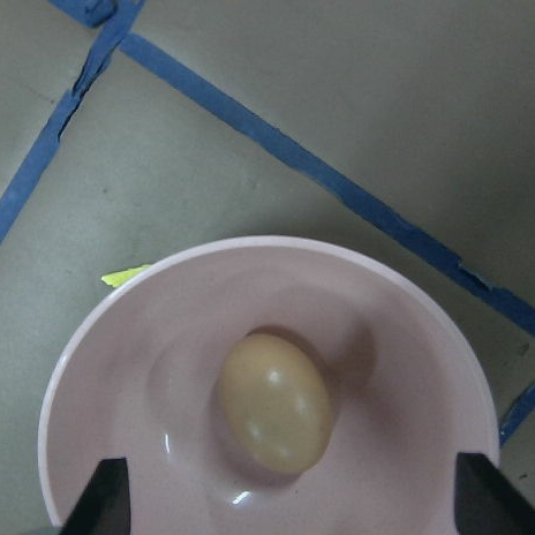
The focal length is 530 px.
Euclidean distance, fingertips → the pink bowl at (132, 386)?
approximately 3.4 in

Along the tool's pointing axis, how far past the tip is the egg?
approximately 1.9 in

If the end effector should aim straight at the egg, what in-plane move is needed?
0.1 in to the left, then 0.3 in up

